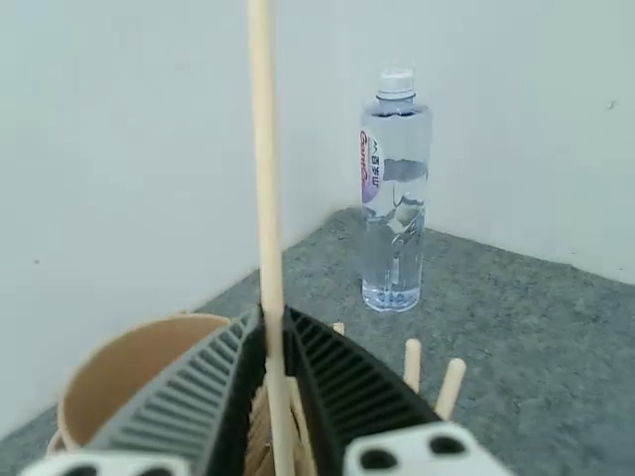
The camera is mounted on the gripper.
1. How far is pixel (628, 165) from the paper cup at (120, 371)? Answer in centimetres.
approximately 49.1 centimetres
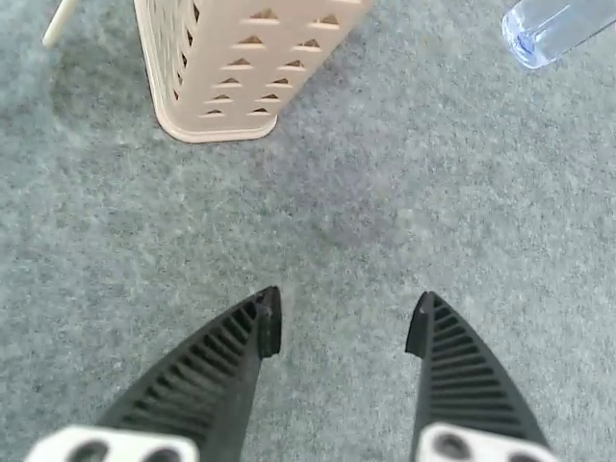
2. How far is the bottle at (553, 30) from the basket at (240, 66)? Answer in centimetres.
approximately 31.5 centimetres
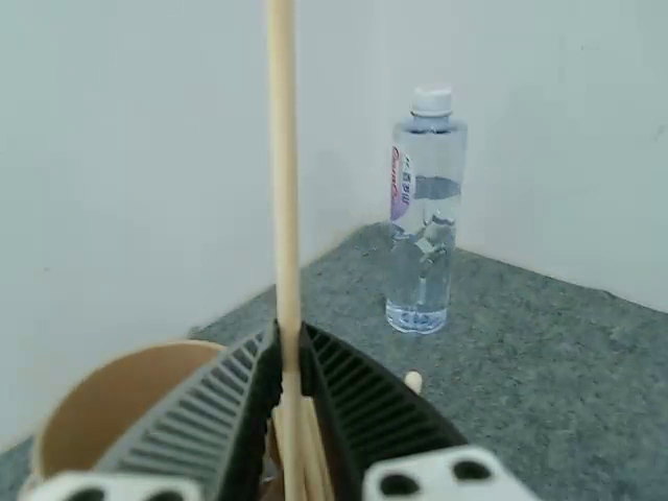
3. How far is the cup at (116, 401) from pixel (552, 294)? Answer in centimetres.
approximately 46.1 centimetres
